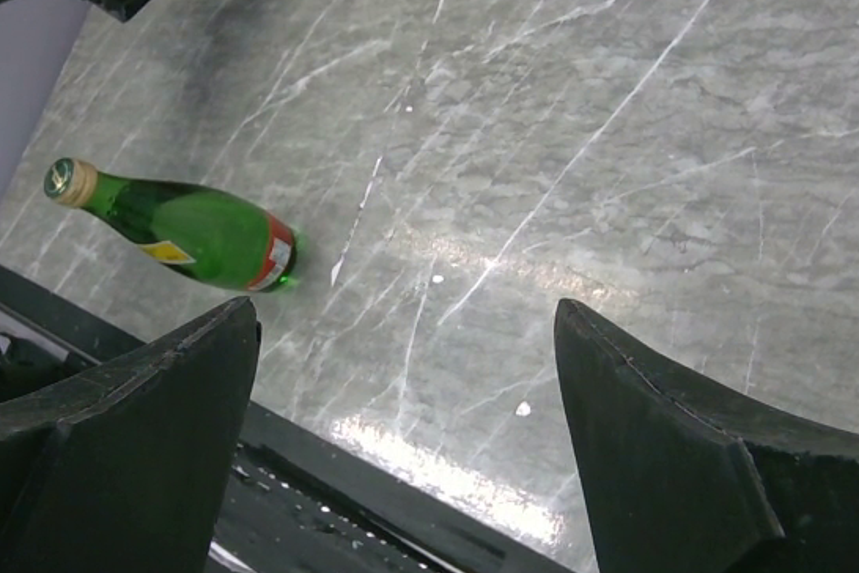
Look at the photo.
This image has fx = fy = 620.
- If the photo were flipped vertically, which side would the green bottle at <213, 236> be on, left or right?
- Left
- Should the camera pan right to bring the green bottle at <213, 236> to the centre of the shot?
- No
